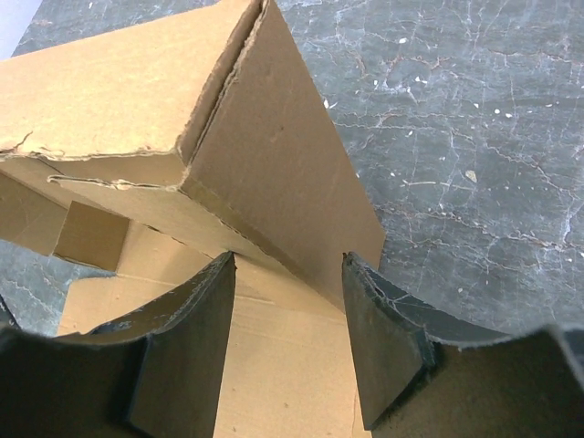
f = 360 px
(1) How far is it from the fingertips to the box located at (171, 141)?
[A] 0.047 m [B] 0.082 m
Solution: B
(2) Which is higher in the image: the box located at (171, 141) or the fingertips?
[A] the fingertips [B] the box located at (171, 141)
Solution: B
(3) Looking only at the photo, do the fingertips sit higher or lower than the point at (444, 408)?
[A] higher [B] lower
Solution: A
